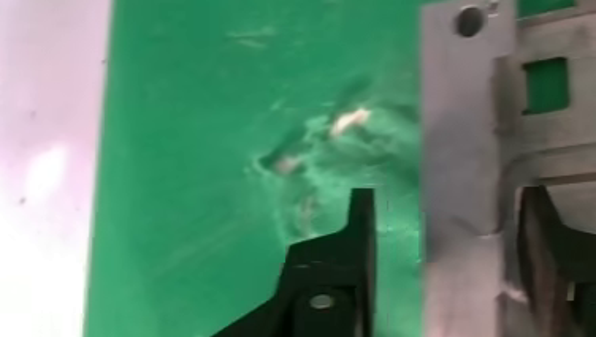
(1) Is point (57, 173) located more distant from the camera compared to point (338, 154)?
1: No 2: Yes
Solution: 2
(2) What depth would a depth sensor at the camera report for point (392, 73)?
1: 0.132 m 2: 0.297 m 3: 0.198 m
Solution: 3
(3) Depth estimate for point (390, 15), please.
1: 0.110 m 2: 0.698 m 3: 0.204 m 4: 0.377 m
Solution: 3
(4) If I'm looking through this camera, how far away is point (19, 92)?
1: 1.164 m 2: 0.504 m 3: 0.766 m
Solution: 2
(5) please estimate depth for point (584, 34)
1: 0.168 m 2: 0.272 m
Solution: 1
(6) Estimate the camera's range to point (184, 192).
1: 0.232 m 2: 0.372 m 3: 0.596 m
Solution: 1
